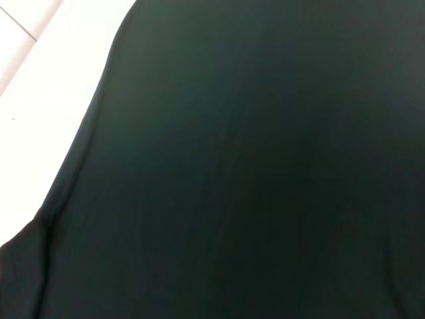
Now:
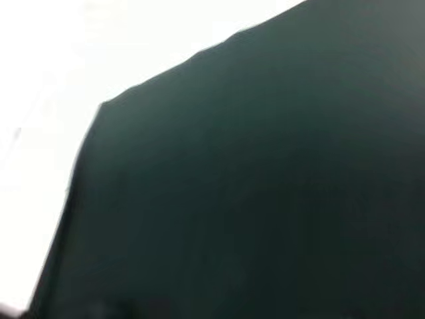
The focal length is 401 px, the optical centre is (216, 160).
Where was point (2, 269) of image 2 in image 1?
[13, 184]
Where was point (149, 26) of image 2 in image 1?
out of view
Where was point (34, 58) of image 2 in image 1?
out of view
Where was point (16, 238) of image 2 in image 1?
[30, 155]
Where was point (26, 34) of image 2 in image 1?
out of view
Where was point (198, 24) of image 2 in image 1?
out of view
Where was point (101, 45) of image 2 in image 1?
out of view
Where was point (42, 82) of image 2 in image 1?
out of view
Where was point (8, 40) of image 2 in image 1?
out of view
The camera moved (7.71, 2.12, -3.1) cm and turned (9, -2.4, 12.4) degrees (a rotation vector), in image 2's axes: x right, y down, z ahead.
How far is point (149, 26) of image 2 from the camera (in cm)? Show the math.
In image 1: out of view, so can't triangulate
Depth by eye ≈ 76.4 cm
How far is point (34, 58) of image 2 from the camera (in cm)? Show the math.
In image 1: out of view, so can't triangulate
Depth by eye ≈ 98.6 cm
